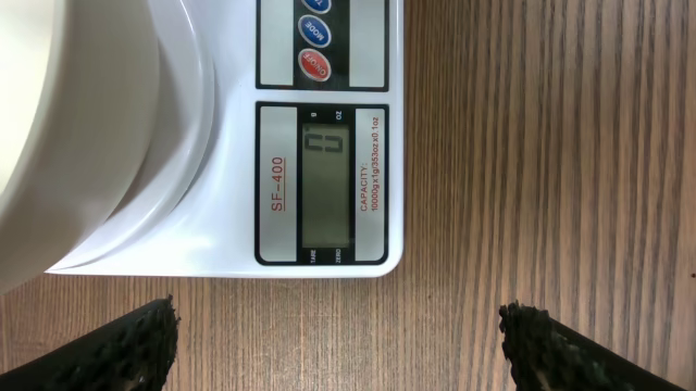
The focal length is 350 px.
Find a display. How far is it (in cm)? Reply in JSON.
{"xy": [324, 137], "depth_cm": 14.8}
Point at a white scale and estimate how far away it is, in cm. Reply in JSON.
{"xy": [264, 199], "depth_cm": 14.6}
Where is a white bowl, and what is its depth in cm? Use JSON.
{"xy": [78, 48], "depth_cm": 7.0}
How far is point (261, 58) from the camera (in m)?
0.146
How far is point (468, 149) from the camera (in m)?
0.163
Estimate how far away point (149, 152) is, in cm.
13.1
